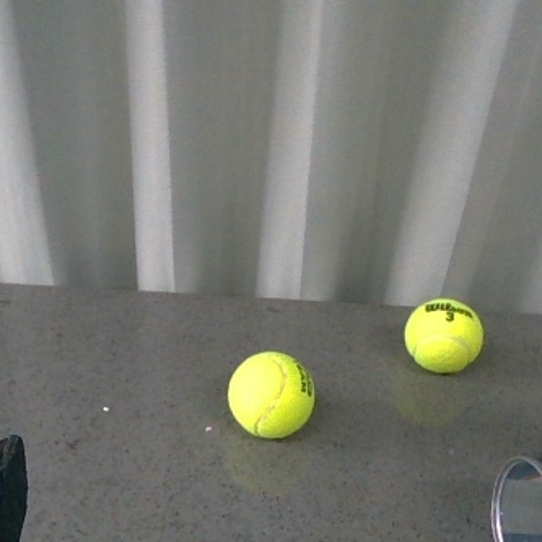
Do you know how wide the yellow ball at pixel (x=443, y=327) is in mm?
66mm

